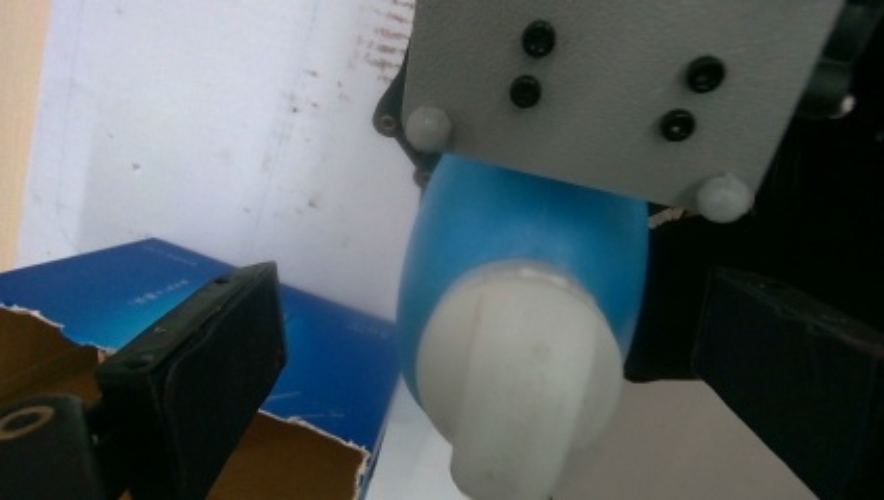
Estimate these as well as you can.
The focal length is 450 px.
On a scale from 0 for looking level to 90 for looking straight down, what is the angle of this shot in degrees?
77°
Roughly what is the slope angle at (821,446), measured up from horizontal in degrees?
82°
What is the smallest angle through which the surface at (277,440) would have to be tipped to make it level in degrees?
88°
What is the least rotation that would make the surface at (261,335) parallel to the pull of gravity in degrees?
0°
